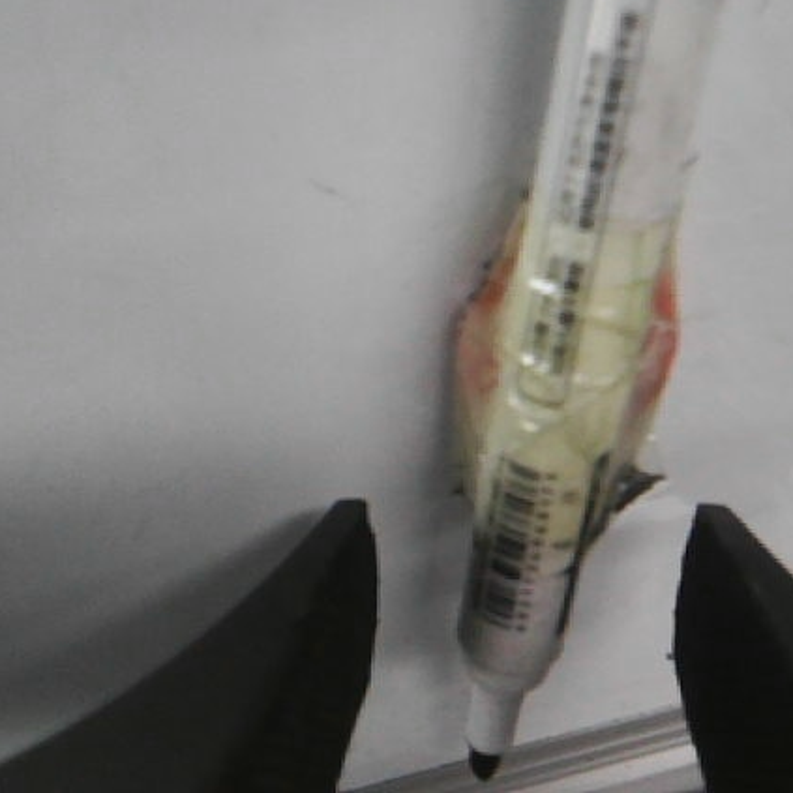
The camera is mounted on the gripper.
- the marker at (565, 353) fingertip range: 1.2 inches
